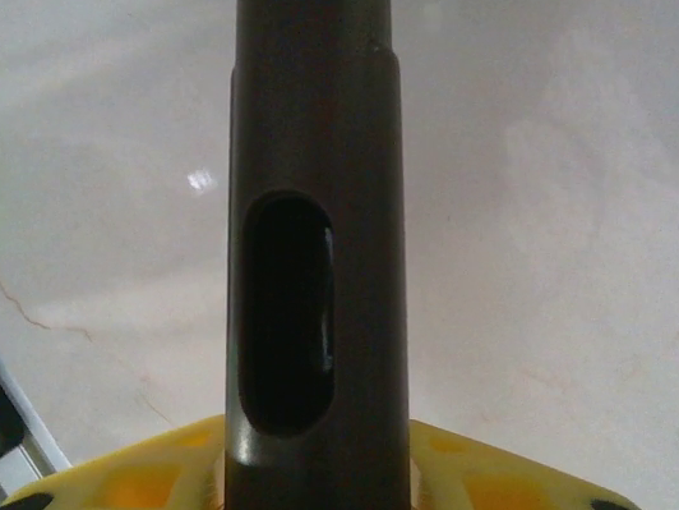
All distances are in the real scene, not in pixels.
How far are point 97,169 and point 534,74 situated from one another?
0.438 ft

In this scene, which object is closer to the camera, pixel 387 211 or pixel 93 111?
pixel 387 211

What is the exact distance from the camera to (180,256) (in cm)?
16.0

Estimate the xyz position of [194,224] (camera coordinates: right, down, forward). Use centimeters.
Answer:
(-4.6, -1.0, 15.7)

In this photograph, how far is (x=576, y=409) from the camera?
0.144 meters

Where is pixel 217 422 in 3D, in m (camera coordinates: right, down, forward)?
(-0.021, 0.029, 0.085)

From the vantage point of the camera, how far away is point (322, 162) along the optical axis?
55 mm

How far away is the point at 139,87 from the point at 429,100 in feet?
0.289

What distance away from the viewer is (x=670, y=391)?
13.8 cm

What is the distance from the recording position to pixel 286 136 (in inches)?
2.17

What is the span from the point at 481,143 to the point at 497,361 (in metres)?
0.061

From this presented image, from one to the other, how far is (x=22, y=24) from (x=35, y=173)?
0.047 m

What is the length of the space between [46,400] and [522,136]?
0.187 meters

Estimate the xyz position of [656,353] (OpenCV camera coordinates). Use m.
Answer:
(0.085, 0.026, 0.137)

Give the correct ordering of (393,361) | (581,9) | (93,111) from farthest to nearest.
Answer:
(93,111), (581,9), (393,361)

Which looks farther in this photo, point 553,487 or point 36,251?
point 36,251

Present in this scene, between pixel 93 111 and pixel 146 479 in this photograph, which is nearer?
pixel 146 479

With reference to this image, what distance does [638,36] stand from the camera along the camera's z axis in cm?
12.5

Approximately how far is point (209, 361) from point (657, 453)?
5.29 inches

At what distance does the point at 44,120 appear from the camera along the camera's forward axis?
16.1 centimetres

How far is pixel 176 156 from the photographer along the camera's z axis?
0.505ft

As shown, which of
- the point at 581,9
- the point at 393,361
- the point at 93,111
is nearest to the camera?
the point at 393,361

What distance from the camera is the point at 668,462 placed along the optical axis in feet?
0.463
